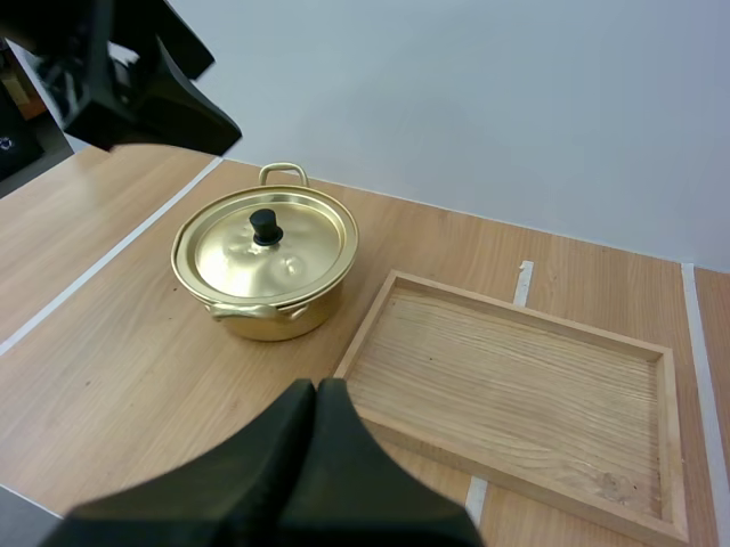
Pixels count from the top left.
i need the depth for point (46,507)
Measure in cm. approx. 32.2 cm
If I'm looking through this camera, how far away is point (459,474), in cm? approx. 33.4 cm
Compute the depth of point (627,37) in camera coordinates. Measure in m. approx. 0.368 m
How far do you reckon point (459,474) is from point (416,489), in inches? approx. 11.9 in
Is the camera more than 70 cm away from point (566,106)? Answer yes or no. no
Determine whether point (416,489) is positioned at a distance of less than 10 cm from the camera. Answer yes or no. yes
